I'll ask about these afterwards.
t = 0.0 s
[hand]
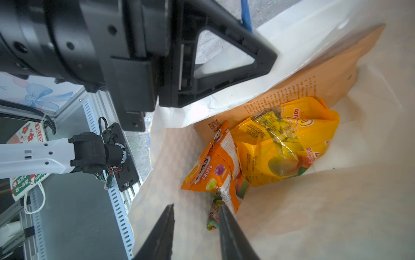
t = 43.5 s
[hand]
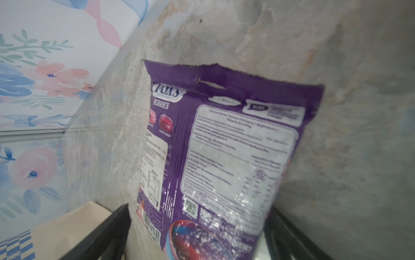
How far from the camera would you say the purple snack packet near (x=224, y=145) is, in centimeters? 8.2 centimeters.
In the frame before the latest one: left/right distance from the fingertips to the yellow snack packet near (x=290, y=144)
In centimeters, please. Right 15.7 centimeters.
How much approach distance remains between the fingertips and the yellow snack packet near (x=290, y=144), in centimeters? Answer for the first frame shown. 14.0 centimeters.
